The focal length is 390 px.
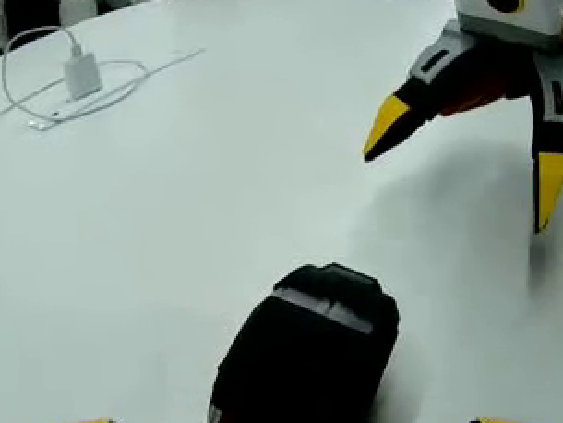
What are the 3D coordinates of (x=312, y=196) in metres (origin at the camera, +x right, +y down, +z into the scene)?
(0.023, -0.011, 0.293)

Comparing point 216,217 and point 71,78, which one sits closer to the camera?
point 216,217

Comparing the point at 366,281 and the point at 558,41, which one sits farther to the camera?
the point at 558,41

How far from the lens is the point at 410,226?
26.9 cm

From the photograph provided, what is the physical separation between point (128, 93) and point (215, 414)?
451 millimetres

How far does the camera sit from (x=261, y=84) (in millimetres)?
471

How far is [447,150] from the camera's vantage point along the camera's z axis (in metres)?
0.355

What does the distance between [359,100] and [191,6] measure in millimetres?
761

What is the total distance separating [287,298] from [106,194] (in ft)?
0.776

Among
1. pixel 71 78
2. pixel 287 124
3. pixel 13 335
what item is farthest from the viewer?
pixel 71 78

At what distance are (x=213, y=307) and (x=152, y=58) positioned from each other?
503mm

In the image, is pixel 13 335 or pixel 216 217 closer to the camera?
pixel 13 335

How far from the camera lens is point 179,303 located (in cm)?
21.7

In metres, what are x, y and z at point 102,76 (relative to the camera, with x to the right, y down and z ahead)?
(-0.269, -0.205, 0.519)

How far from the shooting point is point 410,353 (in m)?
0.192

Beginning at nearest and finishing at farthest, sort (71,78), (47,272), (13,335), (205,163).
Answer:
(13,335), (47,272), (205,163), (71,78)

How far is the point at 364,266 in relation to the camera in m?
0.240

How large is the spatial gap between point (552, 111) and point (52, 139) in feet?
1.504

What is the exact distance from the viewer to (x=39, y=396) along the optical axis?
0.165 metres

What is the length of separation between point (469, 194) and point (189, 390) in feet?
0.854

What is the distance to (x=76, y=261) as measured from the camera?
241mm

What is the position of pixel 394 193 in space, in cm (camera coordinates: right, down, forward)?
(8.8, -1.5, 29.9)

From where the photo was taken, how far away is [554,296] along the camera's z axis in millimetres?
216
